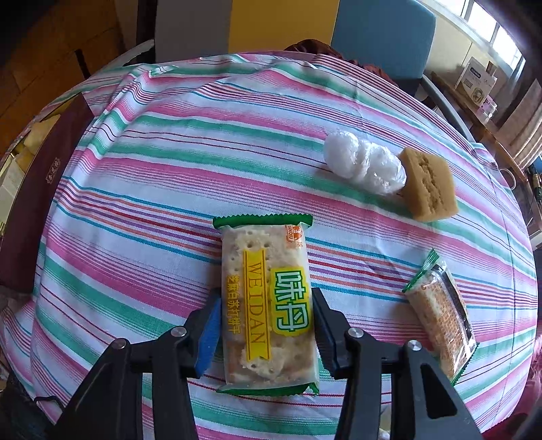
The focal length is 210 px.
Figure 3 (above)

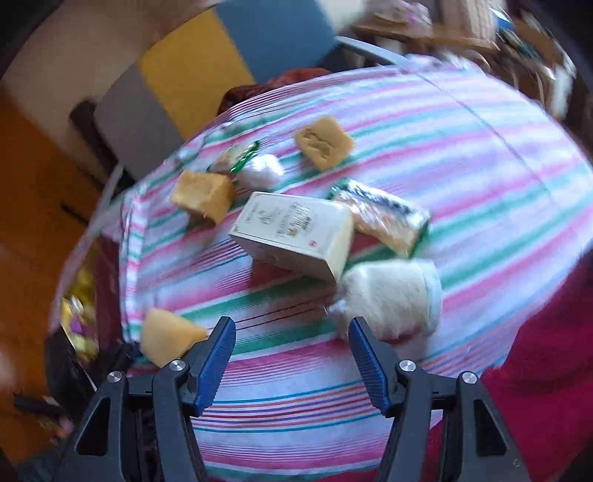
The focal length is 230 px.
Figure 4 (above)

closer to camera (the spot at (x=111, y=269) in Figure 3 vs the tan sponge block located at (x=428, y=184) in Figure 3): the spot at (x=111, y=269) in Figure 3
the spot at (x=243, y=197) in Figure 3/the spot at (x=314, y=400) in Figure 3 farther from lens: the spot at (x=243, y=197) in Figure 3
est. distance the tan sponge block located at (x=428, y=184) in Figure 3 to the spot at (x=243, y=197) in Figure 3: 17 centimetres
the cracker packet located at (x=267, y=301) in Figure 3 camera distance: 10 centimetres
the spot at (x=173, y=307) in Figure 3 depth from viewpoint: 12 centimetres
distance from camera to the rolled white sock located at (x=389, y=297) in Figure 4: 14 centimetres
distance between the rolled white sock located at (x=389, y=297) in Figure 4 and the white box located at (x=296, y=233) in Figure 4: 8 centimetres
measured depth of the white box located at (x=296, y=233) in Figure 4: 17 centimetres
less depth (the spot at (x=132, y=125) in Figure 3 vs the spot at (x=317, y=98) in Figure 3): the spot at (x=132, y=125) in Figure 3
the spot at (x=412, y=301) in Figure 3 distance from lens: 12 centimetres
